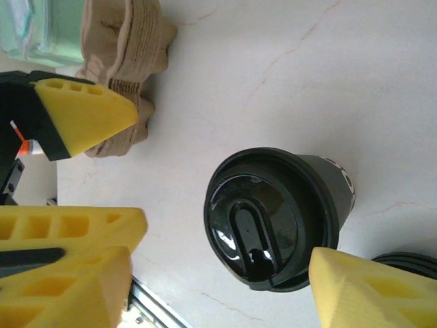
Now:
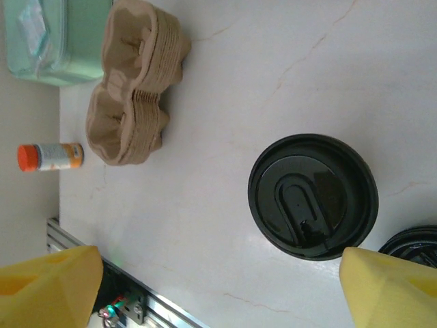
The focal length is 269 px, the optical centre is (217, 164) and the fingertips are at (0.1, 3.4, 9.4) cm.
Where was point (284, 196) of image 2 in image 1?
[235, 218]
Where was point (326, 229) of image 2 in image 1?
[274, 263]
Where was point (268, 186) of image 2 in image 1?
[220, 205]
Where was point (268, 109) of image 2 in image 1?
[252, 106]
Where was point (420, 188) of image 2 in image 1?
[406, 209]
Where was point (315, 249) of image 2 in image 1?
[261, 284]
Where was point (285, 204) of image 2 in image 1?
[236, 227]
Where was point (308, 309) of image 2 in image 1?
[279, 319]
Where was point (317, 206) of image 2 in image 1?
[267, 236]
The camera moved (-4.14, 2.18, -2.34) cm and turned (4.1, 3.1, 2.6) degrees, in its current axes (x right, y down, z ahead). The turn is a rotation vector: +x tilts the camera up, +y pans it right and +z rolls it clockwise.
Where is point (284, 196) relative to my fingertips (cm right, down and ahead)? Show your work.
Same point in image 1: (235, 218)
Lens distortion: small
With the camera's turn undone = (235, 218) rotated by (-4.1, -3.1, -2.6) degrees = (224, 238)
Parallax in x = 224 - 284 = -60 px
Pixels from centre = 224 - 217 = 7 px
Depth = (focal length · move right - pixels from centre · move ahead) / parallax = (269 · (-4.14) - 7 · (-2.34)) / (-60) = (-1113.66 - (-16.38)) / (-60) = -1097.28 / (-60) = 18.3 cm
Right of the camera = (x - centre x) · depth / focal length = (284 - 217) · 18.3 / 269 = 4.6 cm
Down from the camera = (y - centre y) · depth / focal length = (196 - 164) · 18.3 / 269 = 2.2 cm
Offset = (right, down, depth) - fingertips = (4.6, 2.2, 18.3) - (0.1, 3.4, 9.4) = (4.5, -1.2, 8.9) cm
Between the fingers? no
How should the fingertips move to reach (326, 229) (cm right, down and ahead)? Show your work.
Same point in image 1: (274, 263)
Lens distortion: small
With the camera's turn undone = (274, 263) rotated by (-4.1, -3.1, -2.6) degrees = (265, 282)
Parallax in x = 265 - 326 = -61 px
Pixels from centre = 265 - 217 = 48 px
Depth = (focal length · move right - pixels from centre · move ahead) / parallax = (269 · (-4.14) - 48 · (-2.34)) / (-61) = (-1113.66 - (-112.32)) / (-61) = -1001.34 / (-61) = 16.4 cm
Right of the camera = (x - centre x) · depth / focal length = (326 - 217) · 16.4 / 269 = 6.6 cm
Down from the camera = (y - centre y) · depth / focal length = (229 - 164) · 16.4 / 269 = 4.0 cm
Offset = (right, down, depth) - fingertips = (6.6, 4.0, 16.4) - (0.1, 3.4, 9.4) = (6.5, 0.6, 7.0) cm
Between the fingers? no
